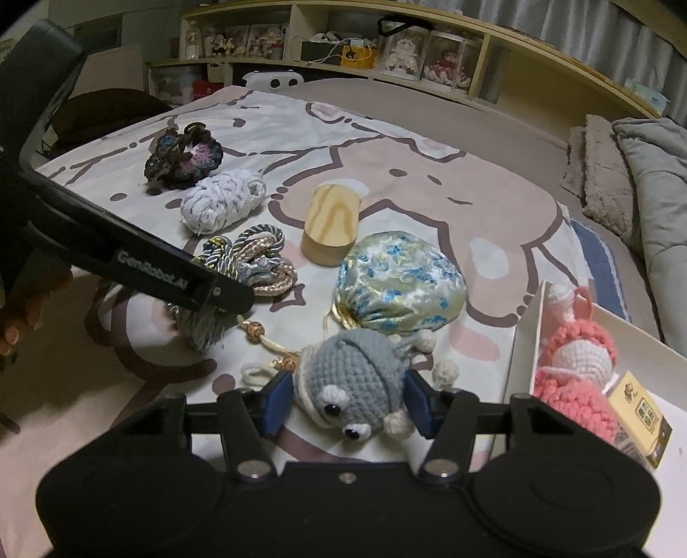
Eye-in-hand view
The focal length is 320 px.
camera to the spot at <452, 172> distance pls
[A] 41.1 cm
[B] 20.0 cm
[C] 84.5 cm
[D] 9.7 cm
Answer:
A
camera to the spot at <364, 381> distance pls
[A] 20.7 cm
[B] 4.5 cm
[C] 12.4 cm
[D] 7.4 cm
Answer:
C
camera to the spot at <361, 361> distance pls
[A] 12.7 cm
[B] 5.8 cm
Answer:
A
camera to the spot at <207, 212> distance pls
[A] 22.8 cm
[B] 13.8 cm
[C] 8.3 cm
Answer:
A
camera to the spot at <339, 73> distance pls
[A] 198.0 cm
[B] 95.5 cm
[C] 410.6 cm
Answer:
B
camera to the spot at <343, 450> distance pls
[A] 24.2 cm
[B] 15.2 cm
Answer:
B
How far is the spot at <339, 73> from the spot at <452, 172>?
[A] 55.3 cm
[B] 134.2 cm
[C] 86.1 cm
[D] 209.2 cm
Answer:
C
